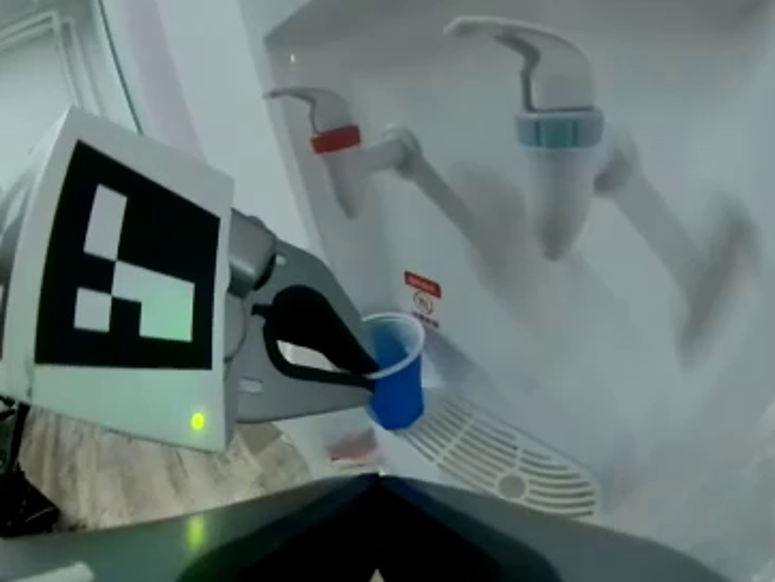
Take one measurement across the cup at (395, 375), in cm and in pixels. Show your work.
Physical span: about 9.6 cm
Endpoints: (394, 313), (397, 430)
Apparent span = sqrt((397 - 394)^2 + (430 - 313)^2) = 117 px
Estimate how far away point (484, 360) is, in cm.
22.4
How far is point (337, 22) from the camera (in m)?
0.132
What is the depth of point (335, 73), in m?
0.168
